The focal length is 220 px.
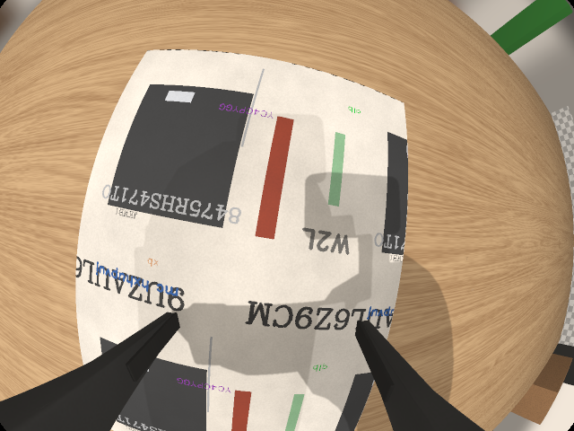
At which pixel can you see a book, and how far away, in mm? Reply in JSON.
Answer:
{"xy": [244, 240], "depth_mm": 88}

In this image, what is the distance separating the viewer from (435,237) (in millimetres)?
136

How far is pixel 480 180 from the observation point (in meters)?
0.156

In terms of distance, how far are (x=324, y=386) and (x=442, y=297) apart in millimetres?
114

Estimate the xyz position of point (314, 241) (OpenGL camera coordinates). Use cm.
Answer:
(1.2, -1.1, -9.3)

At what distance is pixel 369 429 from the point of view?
11.1 cm

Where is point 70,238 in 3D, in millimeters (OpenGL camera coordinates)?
(-137, -14, -91)

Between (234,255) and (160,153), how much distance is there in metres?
0.056

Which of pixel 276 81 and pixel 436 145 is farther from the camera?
pixel 436 145

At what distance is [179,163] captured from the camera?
86 mm

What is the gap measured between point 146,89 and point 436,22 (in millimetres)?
402

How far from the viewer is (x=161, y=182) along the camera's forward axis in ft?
0.274

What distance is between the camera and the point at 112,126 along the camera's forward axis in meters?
0.080

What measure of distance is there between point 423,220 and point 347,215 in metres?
0.079

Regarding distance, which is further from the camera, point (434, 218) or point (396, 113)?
point (434, 218)

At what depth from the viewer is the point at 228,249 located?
8.6cm

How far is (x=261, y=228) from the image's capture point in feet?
0.294
